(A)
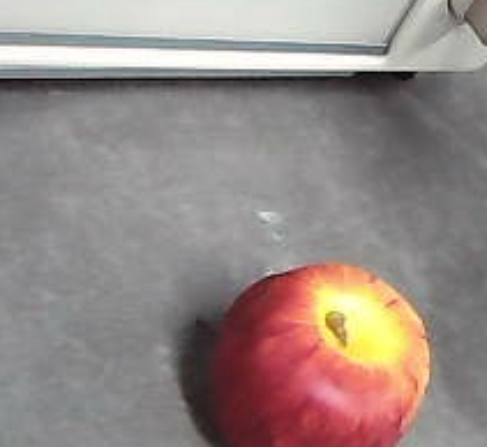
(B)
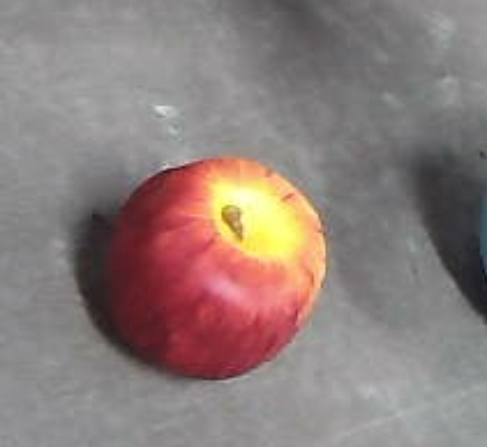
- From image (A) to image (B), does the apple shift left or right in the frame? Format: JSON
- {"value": "left"}
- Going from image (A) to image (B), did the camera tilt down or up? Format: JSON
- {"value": "down"}
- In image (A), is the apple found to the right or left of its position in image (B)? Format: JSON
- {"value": "right"}
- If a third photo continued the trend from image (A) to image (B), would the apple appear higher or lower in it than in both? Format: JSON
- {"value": "higher"}
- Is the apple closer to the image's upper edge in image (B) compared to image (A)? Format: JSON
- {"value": "yes"}
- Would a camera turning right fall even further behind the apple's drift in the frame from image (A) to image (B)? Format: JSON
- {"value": "yes"}
